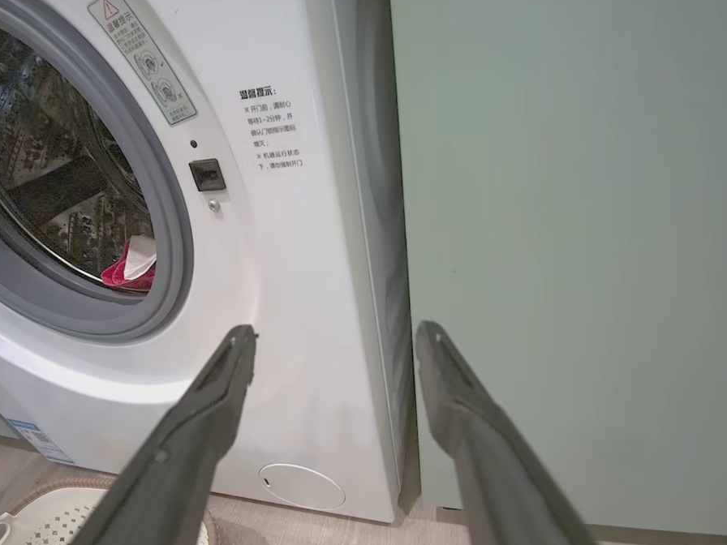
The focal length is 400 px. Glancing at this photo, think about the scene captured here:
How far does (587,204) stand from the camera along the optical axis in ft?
0.759

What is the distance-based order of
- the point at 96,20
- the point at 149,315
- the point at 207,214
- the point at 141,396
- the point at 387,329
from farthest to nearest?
1. the point at 141,396
2. the point at 149,315
3. the point at 387,329
4. the point at 207,214
5. the point at 96,20

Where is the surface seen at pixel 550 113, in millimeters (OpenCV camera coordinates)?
(95, -81, 207)

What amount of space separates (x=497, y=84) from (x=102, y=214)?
0.638 meters

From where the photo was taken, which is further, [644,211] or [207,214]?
[207,214]

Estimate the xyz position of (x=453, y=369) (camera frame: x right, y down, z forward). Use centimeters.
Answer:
(1.9, 2.0, 8.5)

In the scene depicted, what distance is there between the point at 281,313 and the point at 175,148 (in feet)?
0.467

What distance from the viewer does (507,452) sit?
0.221 feet

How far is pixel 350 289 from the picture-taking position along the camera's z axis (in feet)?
0.932

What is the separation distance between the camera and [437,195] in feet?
0.790

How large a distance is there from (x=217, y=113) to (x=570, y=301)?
9.90 inches

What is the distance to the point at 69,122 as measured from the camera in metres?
0.556

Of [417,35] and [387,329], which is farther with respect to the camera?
[387,329]

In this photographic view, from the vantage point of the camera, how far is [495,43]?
0.192m

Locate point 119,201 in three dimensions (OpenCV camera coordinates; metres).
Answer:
(-0.414, -0.120, 0.637)

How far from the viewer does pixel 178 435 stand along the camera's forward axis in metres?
0.066

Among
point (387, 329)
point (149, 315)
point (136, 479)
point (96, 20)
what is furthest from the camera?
point (149, 315)

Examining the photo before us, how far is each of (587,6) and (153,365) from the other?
46.2cm

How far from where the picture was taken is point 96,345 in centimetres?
41.7

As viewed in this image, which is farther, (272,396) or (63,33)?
(272,396)

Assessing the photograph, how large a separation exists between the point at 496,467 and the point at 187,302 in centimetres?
33.8

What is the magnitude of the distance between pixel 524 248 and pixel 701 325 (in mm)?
129

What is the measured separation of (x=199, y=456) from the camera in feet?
0.216
